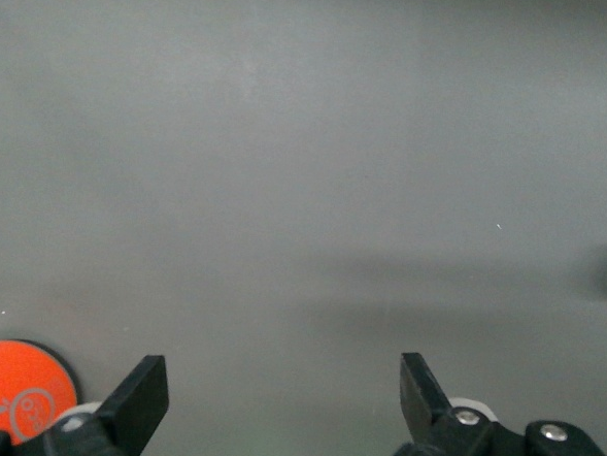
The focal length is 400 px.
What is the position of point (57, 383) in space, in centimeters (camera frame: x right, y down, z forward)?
(-36.1, 22.7, 58.6)

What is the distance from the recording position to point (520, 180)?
1.699 feet

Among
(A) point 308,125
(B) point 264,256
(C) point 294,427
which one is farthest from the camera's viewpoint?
(C) point 294,427

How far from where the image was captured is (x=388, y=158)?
523 mm

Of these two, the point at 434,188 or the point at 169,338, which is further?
the point at 169,338

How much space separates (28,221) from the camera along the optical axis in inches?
22.38

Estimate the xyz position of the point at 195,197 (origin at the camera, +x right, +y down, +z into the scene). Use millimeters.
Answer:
(-148, -42, 548)

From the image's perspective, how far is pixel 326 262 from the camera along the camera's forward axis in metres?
0.554

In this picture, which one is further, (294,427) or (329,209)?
(294,427)

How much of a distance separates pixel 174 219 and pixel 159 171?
6.7 cm

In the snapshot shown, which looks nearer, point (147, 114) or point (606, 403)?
point (147, 114)

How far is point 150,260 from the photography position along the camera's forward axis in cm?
56.9

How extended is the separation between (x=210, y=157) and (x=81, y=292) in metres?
0.278

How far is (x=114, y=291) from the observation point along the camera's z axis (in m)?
0.581

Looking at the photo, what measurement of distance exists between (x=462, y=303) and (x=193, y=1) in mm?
534

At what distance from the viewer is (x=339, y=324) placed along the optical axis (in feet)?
1.870

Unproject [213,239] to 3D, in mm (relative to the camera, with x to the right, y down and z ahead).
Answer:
(-124, 16, 558)

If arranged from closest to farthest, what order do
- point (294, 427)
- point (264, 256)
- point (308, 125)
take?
point (308, 125), point (264, 256), point (294, 427)

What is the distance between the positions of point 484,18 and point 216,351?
0.573 meters

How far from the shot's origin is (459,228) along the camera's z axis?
21.04 inches

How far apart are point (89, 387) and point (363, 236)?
1.561ft

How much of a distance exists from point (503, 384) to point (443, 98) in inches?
16.32

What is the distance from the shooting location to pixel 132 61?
519mm
